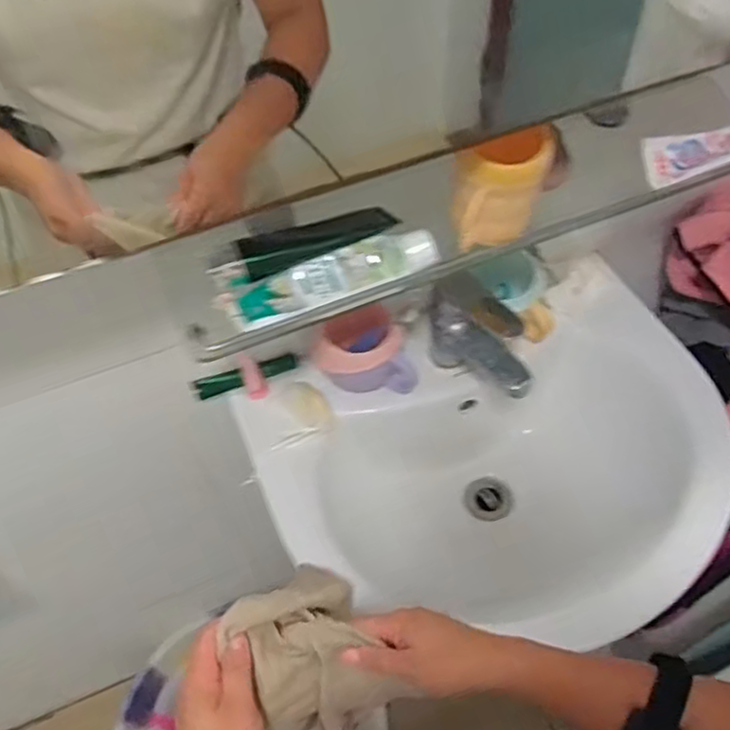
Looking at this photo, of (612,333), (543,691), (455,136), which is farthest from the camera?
(455,136)

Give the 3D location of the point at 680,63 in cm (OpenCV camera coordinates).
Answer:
(47.1, -44.4, 104.6)

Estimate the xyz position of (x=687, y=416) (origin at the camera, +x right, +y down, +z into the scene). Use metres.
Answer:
(0.342, 0.055, 0.708)

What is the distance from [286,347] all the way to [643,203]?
0.407 metres

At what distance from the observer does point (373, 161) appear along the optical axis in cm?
231.7

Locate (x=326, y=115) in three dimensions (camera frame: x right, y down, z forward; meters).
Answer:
(-0.114, -0.763, 2.211)

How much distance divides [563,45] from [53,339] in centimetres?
133.5

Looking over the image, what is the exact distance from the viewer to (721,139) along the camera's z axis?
0.654 metres

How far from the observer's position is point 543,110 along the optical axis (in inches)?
72.24

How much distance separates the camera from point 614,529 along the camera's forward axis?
0.753 m

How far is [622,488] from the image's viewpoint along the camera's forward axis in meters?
0.752

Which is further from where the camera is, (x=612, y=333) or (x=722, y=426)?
(x=612, y=333)

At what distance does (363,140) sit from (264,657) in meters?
2.030

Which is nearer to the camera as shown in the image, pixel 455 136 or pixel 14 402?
pixel 14 402

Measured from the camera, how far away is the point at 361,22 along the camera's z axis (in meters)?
1.989

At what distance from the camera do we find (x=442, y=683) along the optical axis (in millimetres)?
436

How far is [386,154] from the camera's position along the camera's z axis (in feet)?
7.501

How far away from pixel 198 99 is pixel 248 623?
0.642 m

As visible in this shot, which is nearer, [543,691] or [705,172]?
[543,691]

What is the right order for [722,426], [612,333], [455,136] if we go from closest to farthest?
[722,426] < [612,333] < [455,136]

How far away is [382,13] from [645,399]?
1.575 meters

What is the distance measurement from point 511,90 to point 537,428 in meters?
1.382

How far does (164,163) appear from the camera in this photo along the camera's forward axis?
2.832 feet
